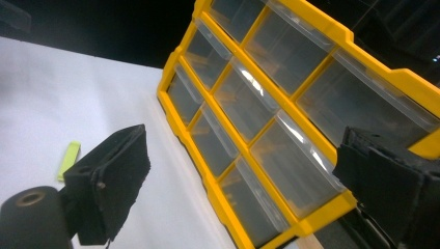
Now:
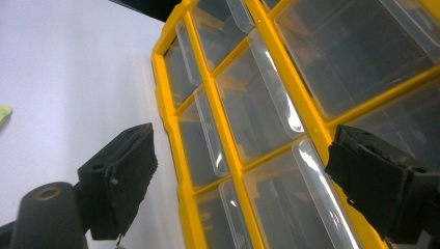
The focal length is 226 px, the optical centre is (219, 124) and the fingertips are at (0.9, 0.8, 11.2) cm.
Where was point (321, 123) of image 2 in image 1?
[286, 99]
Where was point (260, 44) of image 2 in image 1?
[239, 64]
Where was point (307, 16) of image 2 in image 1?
[263, 42]
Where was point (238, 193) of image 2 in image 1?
[249, 164]
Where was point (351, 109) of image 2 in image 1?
[300, 86]
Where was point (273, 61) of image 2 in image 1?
[250, 73]
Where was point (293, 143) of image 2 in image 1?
[275, 115]
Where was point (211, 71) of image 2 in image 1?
[208, 90]
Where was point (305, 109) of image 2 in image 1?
[276, 94]
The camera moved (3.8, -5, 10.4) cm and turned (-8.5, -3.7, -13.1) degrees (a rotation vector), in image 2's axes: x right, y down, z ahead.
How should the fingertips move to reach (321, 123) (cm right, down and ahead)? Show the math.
Same point in image 1: (286, 99)
Lens distortion: small
Without the rotation = (286, 99) rotated by (8.5, 3.7, 13.1) degrees = (312, 82)
Disparity in y = 82 - 123 = -41 px
Pixels from centre = 82 - 124 = -42 px
Depth = (focal length * move down - pixels from centre * move ahead) / disparity = (226 * (-5) - (-42) * 10.4) / (-41) = (-1130 - (-436.8)) / (-41) = -693.2 / (-41) = 16.9 cm
Right of the camera = (x - centre x) * depth / focal length = (321 - 219) * 16.9 / 226 = 7.6 cm
Down from the camera = (y - centre y) * depth / focal length = (123 - 124) * 16.9 / 226 = -0.1 cm
From the fingertips = (right, down, depth) - fingertips = (7.6, -0.1, 16.9) - (0.9, 0.8, 11.2) = (6.7, -0.9, 5.7) cm
Is that point where the fingertips would close? no
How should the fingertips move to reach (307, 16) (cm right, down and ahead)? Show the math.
Same point in image 1: (263, 42)
Lens distortion: small
Without the rotation = (263, 42) rotated by (8.5, 3.7, 13.1) degrees = (305, 15)
Disparity in x = 305 - 307 = -2 px, too small to triangulate
Depth ≈ 19.0 cm
Right of the camera ≈ 7.5 cm
Down from the camera ≈ -9.2 cm
From the fingertips = (right, down, depth) - fingertips = (7.5, -9.2, 19.0) - (0.9, 0.8, 11.2) = (6.6, -10.0, 7.8) cm
Is that point where the fingertips would close? no
